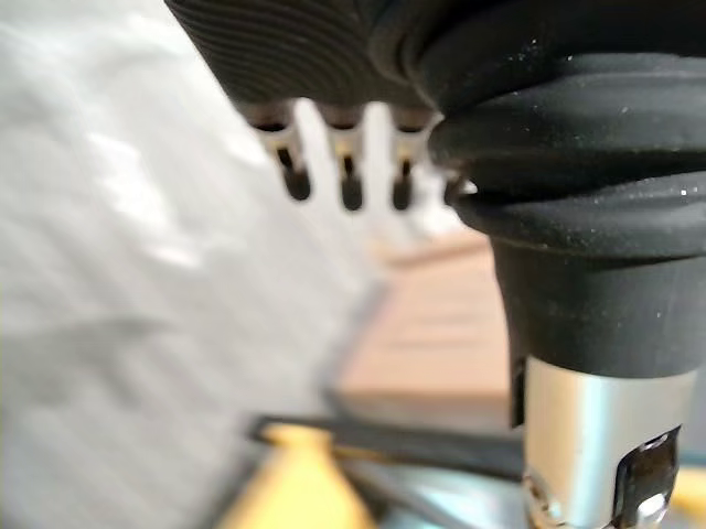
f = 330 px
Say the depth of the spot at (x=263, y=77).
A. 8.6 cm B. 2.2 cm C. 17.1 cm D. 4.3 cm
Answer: A
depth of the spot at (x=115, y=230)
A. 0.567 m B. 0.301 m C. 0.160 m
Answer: A
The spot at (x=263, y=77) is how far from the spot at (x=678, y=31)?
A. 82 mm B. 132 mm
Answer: A
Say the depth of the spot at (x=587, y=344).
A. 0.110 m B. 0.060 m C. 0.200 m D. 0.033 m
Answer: B
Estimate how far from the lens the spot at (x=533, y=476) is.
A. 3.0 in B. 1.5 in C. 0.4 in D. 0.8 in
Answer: A
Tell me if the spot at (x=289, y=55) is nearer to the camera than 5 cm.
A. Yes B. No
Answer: B
